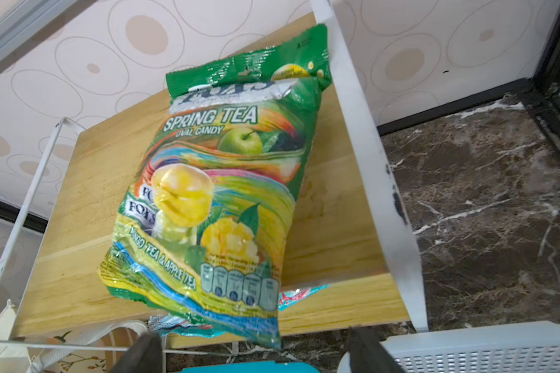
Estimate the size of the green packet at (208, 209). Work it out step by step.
Physical span ≈ 15.2 cm
Edges: (187, 319), (238, 54)
Apparent span = √((238 - 187)² + (319 - 54)²) = 270 px
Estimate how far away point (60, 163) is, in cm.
64.7
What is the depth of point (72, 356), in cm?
34.0
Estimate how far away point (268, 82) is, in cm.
17.2
